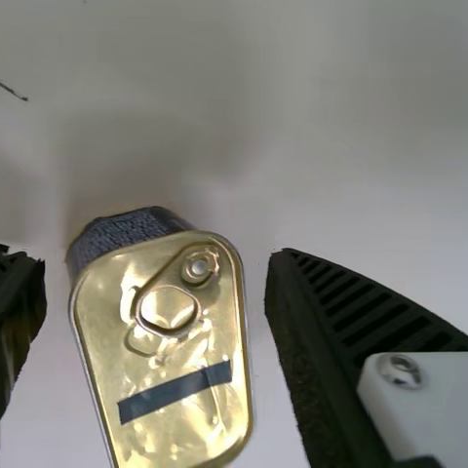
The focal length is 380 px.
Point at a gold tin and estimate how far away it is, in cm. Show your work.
Position in the image: (156, 306)
Edges: (83, 356), (246, 345)
Size in the image = √((246 − 83)² + (356 − 345)²) = 163 px
Physical size ≈ 5.1 cm
Distance from the camera = focal length × physical size / size in the image = 380 × 5.1 / 163 = 11.9 cm
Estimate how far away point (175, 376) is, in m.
0.119
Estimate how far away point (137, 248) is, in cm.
11.0
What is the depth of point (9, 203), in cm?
13.7
